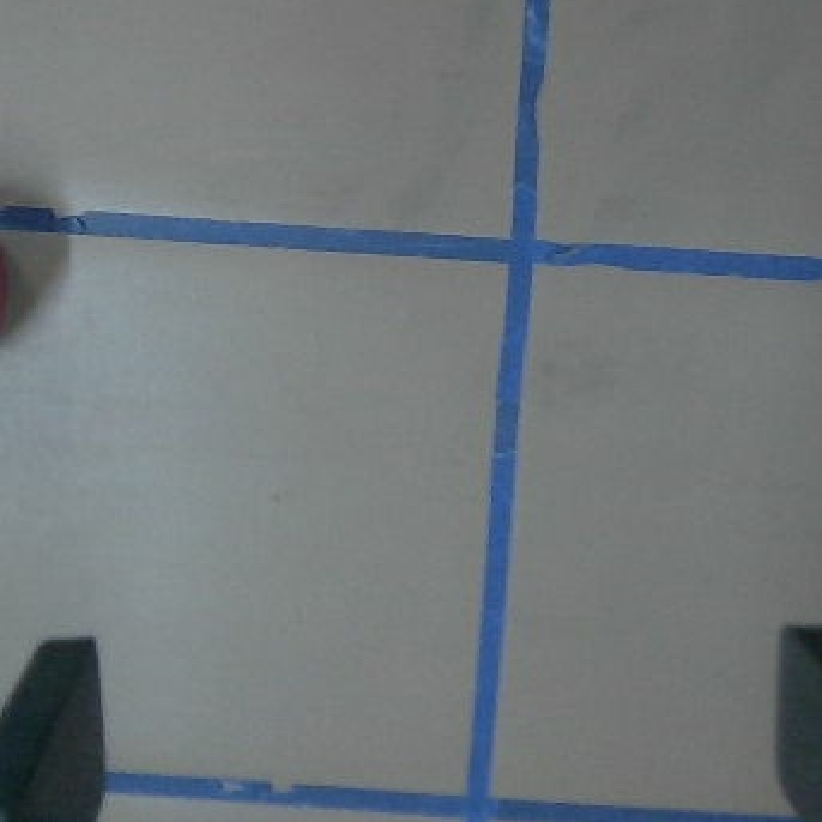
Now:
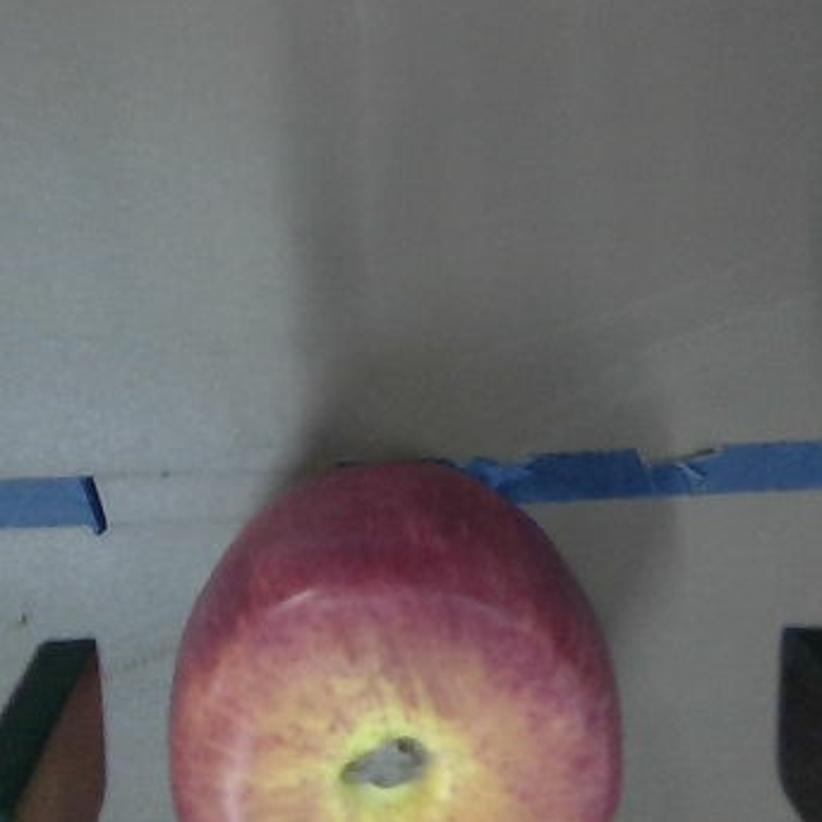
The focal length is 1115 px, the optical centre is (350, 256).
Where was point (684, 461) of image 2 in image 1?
[75, 217]
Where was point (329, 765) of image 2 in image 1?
out of view
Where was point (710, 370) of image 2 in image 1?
[90, 173]
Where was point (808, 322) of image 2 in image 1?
[137, 156]
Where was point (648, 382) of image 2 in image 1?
[60, 176]
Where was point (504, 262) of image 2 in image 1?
out of view
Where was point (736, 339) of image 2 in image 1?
[103, 160]
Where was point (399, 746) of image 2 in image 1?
out of view
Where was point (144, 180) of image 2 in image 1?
out of view
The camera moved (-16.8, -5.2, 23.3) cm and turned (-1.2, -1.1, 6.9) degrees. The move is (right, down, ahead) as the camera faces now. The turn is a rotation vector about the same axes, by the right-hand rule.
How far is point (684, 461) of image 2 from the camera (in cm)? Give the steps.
Match in image 1: (75, 217)
Lens distortion: small
Corrected for the turn = (75, 217) rotated by (1.2, 1.1, -6.9) degrees = (93, 226)
Shift in x = 93 - 684 = -591 px
Pixels from centre = 93 - 350 = -257 px
Depth = (focal length · move right - pixels from centre · move ahead) / shift = (1115 · (-16.8) - (-257) · 23.3) / (-591) = (-18732 - (-5988.1)) / (-591) = -12743.9 / (-591) = 21.6 cm
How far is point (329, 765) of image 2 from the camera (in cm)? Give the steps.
Match in image 1: out of view, so can't triangulate
Depth by eye ≈ 16.0 cm
